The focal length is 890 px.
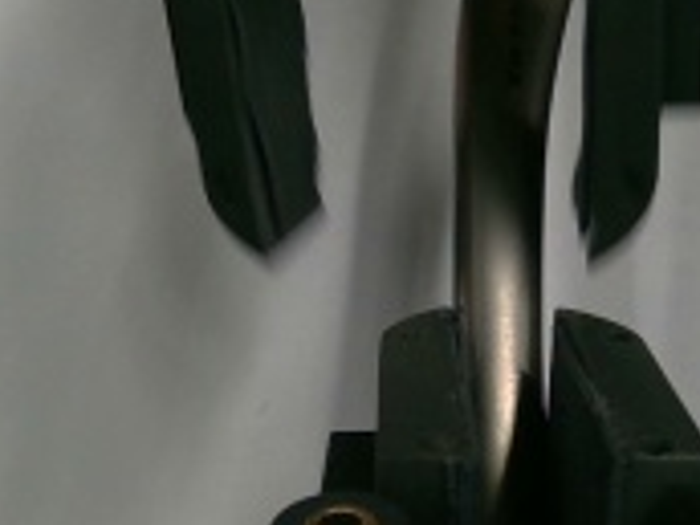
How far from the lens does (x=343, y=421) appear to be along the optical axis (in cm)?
16.8

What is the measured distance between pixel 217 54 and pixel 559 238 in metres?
0.088

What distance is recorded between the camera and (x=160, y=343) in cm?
17.9

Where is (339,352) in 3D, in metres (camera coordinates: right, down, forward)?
(-0.002, 0.018, 0.175)

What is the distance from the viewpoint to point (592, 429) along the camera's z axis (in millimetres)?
79

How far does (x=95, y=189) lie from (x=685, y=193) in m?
0.127

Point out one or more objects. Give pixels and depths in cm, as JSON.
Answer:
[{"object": "slim dark metal utensil", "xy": [502, 103], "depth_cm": 12.1}]

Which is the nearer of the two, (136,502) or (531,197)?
(531,197)

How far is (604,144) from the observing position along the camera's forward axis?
0.109m

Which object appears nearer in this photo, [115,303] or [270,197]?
[270,197]

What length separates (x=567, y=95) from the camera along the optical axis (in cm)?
20.2

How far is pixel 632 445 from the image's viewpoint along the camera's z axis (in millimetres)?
72

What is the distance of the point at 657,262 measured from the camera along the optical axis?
17.9 cm

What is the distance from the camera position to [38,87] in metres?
0.213

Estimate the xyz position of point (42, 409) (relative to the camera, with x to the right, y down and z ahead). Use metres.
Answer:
(-0.059, 0.029, 0.174)

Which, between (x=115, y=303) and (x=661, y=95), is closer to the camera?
(x=661, y=95)

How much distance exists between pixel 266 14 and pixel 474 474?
75mm

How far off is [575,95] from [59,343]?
12.4 cm
